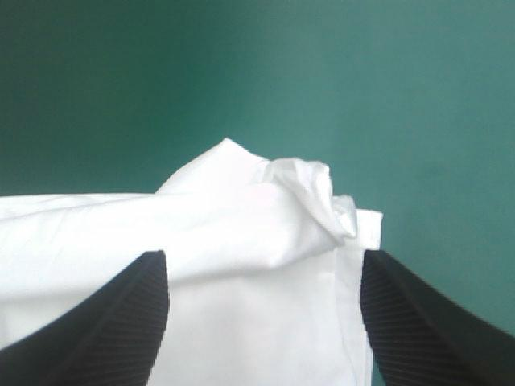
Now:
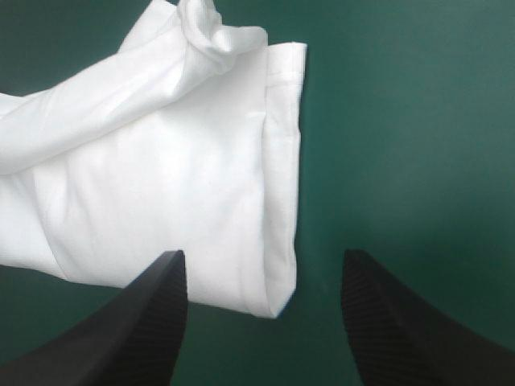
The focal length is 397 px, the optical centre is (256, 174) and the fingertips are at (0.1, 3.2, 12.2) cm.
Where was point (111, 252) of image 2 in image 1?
out of view
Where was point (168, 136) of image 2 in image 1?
[251, 304]
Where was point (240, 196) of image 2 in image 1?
[331, 380]
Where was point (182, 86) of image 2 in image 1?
[290, 260]
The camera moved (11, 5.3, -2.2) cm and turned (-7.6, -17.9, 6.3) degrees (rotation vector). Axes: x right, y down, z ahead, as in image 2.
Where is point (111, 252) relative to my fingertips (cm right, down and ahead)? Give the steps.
In image 1: out of view, so can't triangulate
Depth by eye ~ 23.2 cm
Right of the camera = (x - centre x) * depth / focal length = (111 - 256) * 23.2 / 397 = -8.5 cm
Down from the camera = (y - centre y) * depth / focal length = (252 - 174) * 23.2 / 397 = 4.6 cm
From the fingertips = (right, down, depth) - fingertips = (-8.5, 4.6, 23.2) - (0.1, 3.2, 12.2) = (-8.6, 1.4, 11.0) cm
Between the fingers? no
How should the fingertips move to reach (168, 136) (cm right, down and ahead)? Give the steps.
In image 1: (251, 304)
Lens distortion: small
Without the rotation = (251, 304) rotated by (7.6, 17.9, -6.3) degrees = (389, 245)
Shift in x = 389 - 168 = 221 px
Pixels from centre = 389 - 256 = 133 px
Depth = (focal length * move right - pixels from centre * move ahead) / shift = (397 * 11 - 133 * (-2.2)) / 221 = (4367 - (-292.6)) / 221 = 4659.6 / 221 = 21.1 cm
Right of the camera = (x - centre x) * depth / focal length = (168 - 256) * 21.1 / 397 = -4.7 cm
Down from the camera = (y - centre y) * depth / focal length = (136 - 174) * 21.1 / 397 = -2.0 cm
From the fingertips = (right, down, depth) - fingertips = (-4.7, -2.0, 21.1) - (0.1, 3.2, 12.2) = (-4.8, -5.2, 8.9) cm
Between the fingers? no
